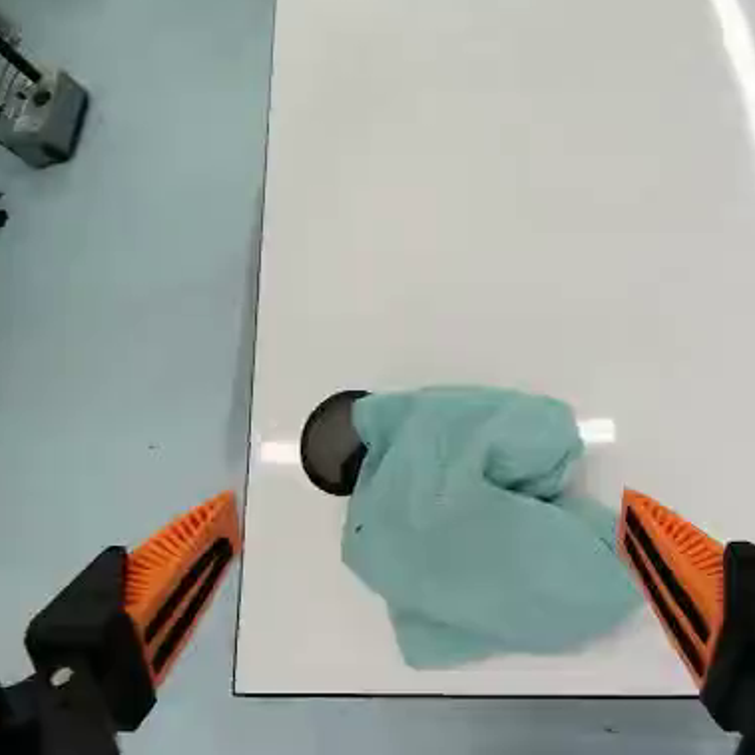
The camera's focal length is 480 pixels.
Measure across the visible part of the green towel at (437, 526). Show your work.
True size ≈ 17.6 cm
Edges: (343, 539), (599, 505)
Size in pixels = √((599 - 343)² + (539 - 505)²) = 258 px
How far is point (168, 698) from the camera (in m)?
1.127
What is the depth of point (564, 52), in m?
0.456
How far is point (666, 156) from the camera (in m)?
0.398
